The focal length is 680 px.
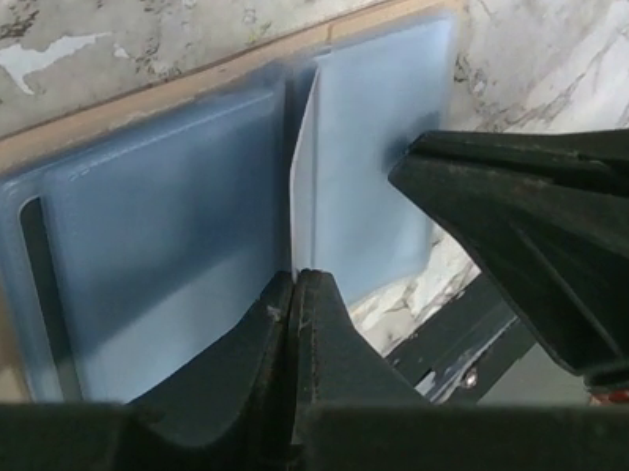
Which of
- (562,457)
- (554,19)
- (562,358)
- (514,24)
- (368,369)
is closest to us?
(562,457)

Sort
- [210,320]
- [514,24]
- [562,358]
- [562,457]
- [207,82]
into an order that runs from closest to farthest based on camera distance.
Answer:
[562,457] → [207,82] → [210,320] → [562,358] → [514,24]

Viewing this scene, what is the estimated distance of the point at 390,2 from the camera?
0.179m

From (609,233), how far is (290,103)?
80 millimetres

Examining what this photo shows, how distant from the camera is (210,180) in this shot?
15.0 centimetres

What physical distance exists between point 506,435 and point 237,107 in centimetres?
12.3

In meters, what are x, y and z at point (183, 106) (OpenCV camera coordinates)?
(-0.028, -0.027, 0.144)

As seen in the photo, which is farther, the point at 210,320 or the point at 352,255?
the point at 352,255

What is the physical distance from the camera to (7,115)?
0.387 feet

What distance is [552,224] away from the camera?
168 millimetres

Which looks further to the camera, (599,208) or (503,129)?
(503,129)

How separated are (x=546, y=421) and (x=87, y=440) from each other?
0.073ft

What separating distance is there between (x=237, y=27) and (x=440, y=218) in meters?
0.087

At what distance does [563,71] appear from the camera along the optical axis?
0.287m

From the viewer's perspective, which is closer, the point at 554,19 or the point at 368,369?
the point at 368,369

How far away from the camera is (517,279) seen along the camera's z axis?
200 mm

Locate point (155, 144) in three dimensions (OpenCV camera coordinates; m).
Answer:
(-0.031, -0.018, 0.135)

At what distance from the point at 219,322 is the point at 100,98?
6.8 centimetres

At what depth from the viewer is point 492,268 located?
0.201m

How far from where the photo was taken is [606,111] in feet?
1.163

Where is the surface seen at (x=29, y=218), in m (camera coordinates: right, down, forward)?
(-0.051, -0.003, 0.123)

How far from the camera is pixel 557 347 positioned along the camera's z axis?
19.7 cm
